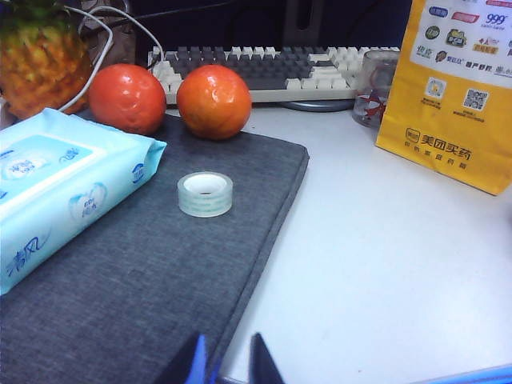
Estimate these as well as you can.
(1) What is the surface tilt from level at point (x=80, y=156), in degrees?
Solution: 5
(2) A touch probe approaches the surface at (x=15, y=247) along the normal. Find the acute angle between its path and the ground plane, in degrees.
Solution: 9
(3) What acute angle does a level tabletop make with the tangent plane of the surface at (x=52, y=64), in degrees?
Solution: 78
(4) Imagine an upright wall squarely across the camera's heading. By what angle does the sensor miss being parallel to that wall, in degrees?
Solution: 36
